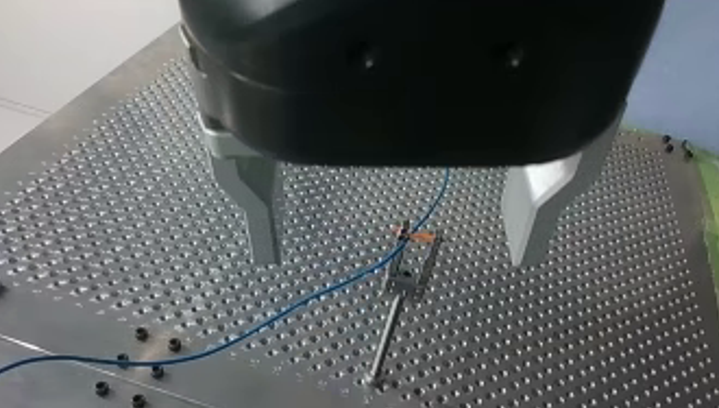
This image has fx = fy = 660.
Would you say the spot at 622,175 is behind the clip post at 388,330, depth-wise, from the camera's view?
yes
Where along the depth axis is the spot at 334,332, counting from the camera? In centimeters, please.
~59.7 centimeters
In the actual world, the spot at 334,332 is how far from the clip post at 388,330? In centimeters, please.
~8.7 centimeters
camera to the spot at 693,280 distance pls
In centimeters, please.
~76.0 centimeters
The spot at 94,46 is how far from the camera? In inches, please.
~69.4 inches
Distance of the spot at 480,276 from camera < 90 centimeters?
yes
